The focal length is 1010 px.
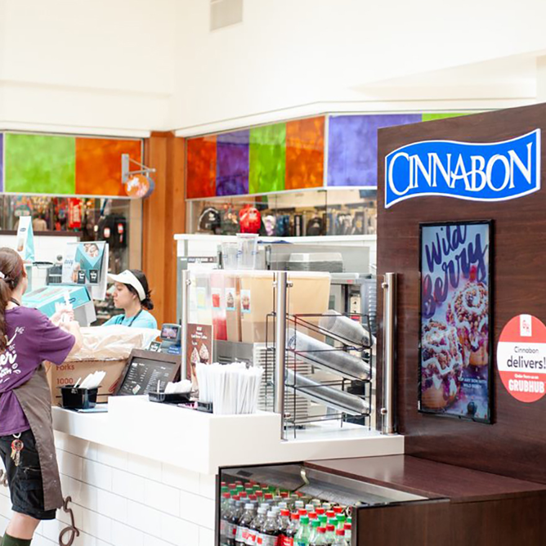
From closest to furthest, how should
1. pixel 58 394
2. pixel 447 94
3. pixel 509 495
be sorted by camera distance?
pixel 509 495 → pixel 58 394 → pixel 447 94

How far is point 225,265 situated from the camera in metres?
4.27

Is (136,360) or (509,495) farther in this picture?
(136,360)

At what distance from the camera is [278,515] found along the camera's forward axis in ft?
11.9

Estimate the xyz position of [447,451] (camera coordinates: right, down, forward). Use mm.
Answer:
(669, 686, 3877)

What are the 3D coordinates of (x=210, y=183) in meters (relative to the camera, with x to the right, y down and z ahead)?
(-0.74, -1.05, 11.92)

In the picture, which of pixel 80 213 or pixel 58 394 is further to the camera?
pixel 80 213

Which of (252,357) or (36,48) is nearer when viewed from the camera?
(252,357)

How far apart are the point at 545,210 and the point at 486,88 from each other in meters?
6.50

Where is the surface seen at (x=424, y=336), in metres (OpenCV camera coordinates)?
(0.59, 0.25, 3.94)

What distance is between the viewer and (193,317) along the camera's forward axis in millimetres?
4328

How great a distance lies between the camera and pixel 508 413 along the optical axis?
3.61 metres

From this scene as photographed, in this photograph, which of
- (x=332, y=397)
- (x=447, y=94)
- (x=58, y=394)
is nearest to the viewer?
(x=332, y=397)

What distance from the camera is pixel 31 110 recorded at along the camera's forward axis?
11523mm

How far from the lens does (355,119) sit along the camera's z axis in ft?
33.0

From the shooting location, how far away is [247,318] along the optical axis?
13.2ft

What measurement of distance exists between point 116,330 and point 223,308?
44.9 inches

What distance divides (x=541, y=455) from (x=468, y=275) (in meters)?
0.71

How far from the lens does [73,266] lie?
19.2 ft

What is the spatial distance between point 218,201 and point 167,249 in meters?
0.99

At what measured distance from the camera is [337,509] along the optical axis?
356cm

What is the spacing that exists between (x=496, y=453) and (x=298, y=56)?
730 cm

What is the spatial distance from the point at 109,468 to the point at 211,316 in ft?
2.78
